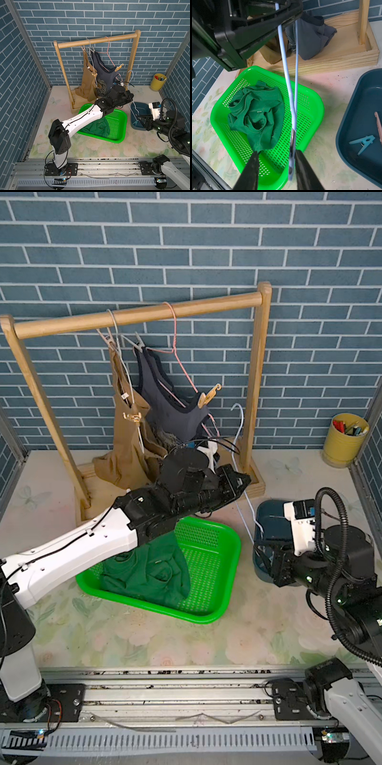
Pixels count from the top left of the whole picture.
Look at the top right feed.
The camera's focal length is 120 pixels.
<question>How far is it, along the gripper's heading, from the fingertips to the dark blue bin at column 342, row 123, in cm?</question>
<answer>Still 15.1 cm.</answer>
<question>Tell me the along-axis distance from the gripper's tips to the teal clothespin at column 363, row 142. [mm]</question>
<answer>144 mm in the pointing direction.</answer>
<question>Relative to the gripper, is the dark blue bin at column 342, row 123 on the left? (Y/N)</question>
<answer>N.</answer>
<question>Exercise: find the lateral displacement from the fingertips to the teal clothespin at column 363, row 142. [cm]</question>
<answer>It's 21.4 cm to the right.</answer>
